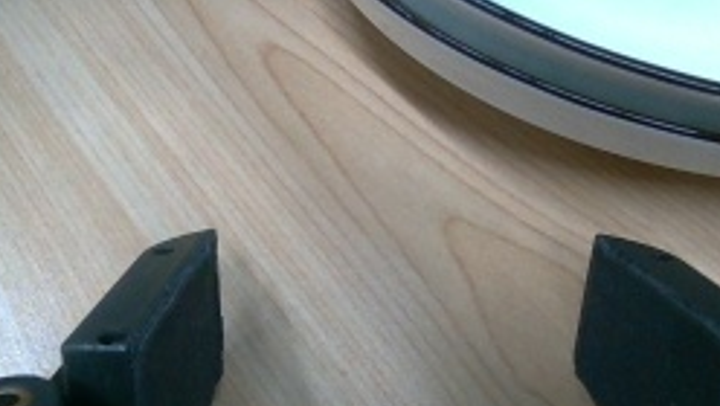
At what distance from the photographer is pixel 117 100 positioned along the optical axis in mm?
135

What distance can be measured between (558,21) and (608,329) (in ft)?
0.249

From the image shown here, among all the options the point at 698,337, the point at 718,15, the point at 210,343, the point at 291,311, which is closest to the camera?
the point at 698,337

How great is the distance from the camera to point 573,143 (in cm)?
13.1

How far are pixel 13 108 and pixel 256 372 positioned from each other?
81 mm

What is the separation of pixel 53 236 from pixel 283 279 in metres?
0.045

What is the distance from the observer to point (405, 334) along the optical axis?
107 mm

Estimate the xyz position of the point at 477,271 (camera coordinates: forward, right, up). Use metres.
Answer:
(0.114, 0.021, -0.013)

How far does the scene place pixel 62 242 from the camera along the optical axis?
116 mm

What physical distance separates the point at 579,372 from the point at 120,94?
107 millimetres

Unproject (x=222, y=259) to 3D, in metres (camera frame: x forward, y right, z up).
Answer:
(0.115, -0.025, -0.011)

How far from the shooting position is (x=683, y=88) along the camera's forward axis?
86 mm

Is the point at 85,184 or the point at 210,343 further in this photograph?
the point at 85,184

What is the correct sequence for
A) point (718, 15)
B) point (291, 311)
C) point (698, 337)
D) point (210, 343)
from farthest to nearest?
point (718, 15)
point (291, 311)
point (210, 343)
point (698, 337)

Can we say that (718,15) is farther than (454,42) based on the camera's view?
Yes

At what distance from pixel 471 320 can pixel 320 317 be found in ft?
0.086

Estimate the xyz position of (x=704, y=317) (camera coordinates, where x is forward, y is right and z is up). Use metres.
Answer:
(0.069, 0.037, -0.013)

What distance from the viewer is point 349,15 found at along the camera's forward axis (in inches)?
5.95

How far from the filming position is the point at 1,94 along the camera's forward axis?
0.136 m

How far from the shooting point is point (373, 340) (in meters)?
0.107

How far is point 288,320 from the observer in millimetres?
108

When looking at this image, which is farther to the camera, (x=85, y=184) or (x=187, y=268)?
(x=85, y=184)

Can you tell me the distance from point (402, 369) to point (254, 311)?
1.08 inches
